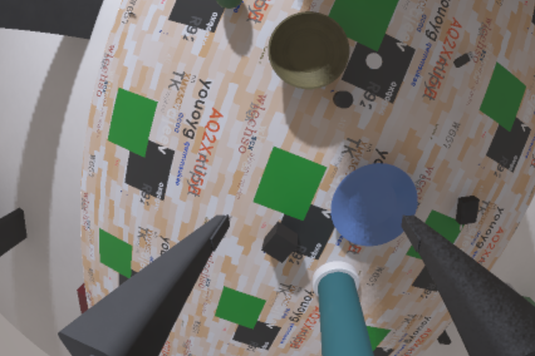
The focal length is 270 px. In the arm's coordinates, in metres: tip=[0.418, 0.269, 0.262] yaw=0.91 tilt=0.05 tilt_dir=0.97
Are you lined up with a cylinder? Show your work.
Cylinder: at (343, 99)
Going straight down, the gripper lands at: (307, 140)
Offset right in the picture: about 0.051 m
Offset up in the picture: about 0.063 m
Picture right, in the arm's axes = (cos(yaw), sin(yaw)) = (cos(0.91), sin(0.91)) = (0.614, 0.790)
Picture up, in the arm's axes = (-sin(yaw), cos(yaw)) = (-0.790, 0.614)
Move = offset right * picture right + offset up * picture up = 0.051 * (0.614, 0.790) + 0.063 * (-0.790, 0.614) = (-0.018, 0.079) m
New position = tip + move = (0.418, 0.269) + (-0.018, 0.079) = (0.400, 0.348) m
Distance to move = sqrt((-0.018)^2 + 0.079^2) = 0.081 m
Lined up (within 0.02 m)? 0.081 >= 0.02, so no
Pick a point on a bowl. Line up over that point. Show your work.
Bowl: at (308, 50)
Going straight down, the gripper lands at: (307, 140)
Offset right in the picture: about 0.003 m
Offset up in the picture: about 0.138 m
Picture right, in the arm's axes = (cos(yaw), sin(yaw)) = (cos(0.91), sin(0.91)) = (0.614, 0.790)
Picture up, in the arm's axes = (-sin(yaw), cos(yaw)) = (-0.790, 0.614)
Move = offset right * picture right + offset up * picture up = 0.003 * (0.614, 0.790) + 0.138 * (-0.790, 0.614) = (-0.107, 0.087) m
New position = tip + move = (0.418, 0.269) + (-0.107, 0.087) = (0.311, 0.356) m
Distance to move = sqrt((-0.107)^2 + 0.087^2) = 0.138 m
Lined up before moving (within 0.02 m)? 0.138 >= 0.02, so no
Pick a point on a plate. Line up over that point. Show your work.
Plate: at (373, 203)
Going straight down, the gripper lands at: (307, 140)
Offset right in the picture: about 0.110 m
Offset up in the picture: about -0.107 m
Picture right, in the arm's axes = (cos(yaw), sin(yaw)) = (cos(0.91), sin(0.91)) = (0.614, 0.790)
Picture up, in the arm's axes = (-sin(yaw), cos(yaw)) = (-0.790, 0.614)
Move = offset right * picture right + offset up * picture up = 0.110 * (0.614, 0.790) + (-0.107) * (-0.790, 0.614) = (0.152, 0.021) m
New position = tip + move = (0.418, 0.269) + (0.152, 0.021) = (0.570, 0.290) m
Distance to move = sqrt(0.152^2 + 0.021^2) = 0.153 m
Lined up before moving (within 0.02 m)? 0.153 >= 0.02, so no
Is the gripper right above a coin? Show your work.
Coin: at (373, 60)
Going straight down, the gripper lands at: (307, 140)
Offset right in the picture: about 0.102 m
Offset up in the picture: about 0.125 m
Picture right, in the arm's axes = (cos(yaw), sin(yaw)) = (cos(0.91), sin(0.91)) = (0.614, 0.790)
Picture up, in the arm's axes = (-sin(yaw), cos(yaw)) = (-0.790, 0.614)
Move = offset right * picture right + offset up * picture up = 0.102 * (0.614, 0.790) + 0.125 * (-0.790, 0.614) = (-0.036, 0.157) m
New position = tip + move = (0.418, 0.269) + (-0.036, 0.157) = (0.382, 0.426) m
Distance to move = sqrt((-0.036)^2 + 0.157^2) = 0.161 m
Lined up (within 0.02 m)? 0.161 >= 0.02, so no
